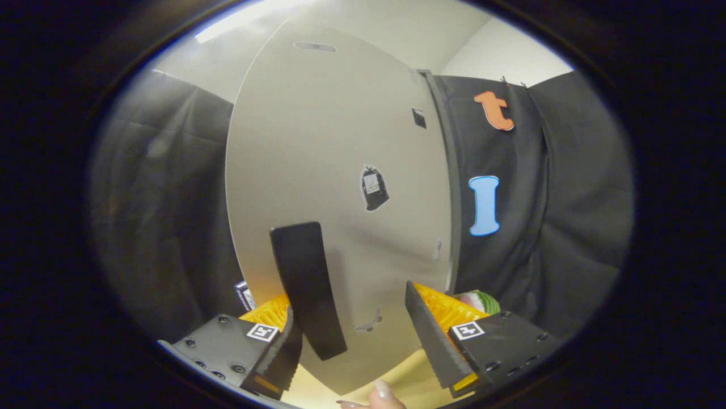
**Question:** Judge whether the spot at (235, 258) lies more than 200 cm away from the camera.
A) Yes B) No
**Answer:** B

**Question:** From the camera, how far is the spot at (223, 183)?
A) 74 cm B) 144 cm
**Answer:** A

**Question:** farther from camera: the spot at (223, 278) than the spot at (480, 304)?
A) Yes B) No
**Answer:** A

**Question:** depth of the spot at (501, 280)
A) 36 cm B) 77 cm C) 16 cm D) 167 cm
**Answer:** B

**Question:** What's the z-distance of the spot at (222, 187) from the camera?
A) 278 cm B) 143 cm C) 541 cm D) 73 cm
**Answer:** D

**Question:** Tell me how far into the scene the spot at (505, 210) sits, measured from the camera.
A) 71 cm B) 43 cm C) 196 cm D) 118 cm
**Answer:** A

